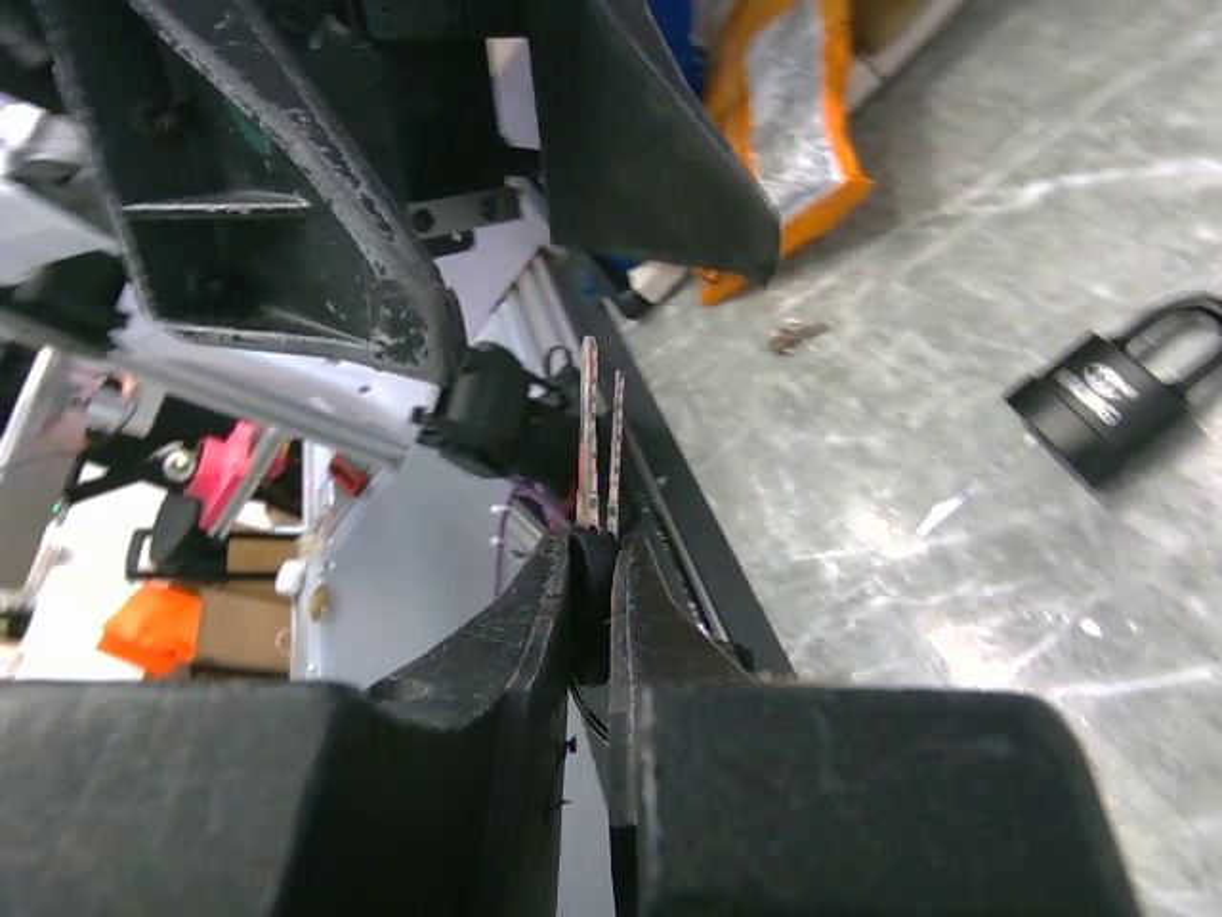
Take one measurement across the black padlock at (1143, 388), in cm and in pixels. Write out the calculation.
Physical span ≈ 4.7 cm
Endpoints: (1102, 337), (1173, 424)
Apparent span = √((1173 - 1102)² + (424 - 337)²) = 112 px
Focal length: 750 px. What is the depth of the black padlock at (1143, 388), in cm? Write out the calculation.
Distance from the camera = focal length · physical span / apparent span = 750 · 4.7 / 112 = 31.5 cm
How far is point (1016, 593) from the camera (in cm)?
34.2
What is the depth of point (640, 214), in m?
0.17
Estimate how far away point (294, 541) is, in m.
1.93
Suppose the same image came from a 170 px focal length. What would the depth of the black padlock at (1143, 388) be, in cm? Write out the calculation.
Distance from the camera = focal length · physical span / apparent span = 170 · 4.7 / 112 = 7.1 cm
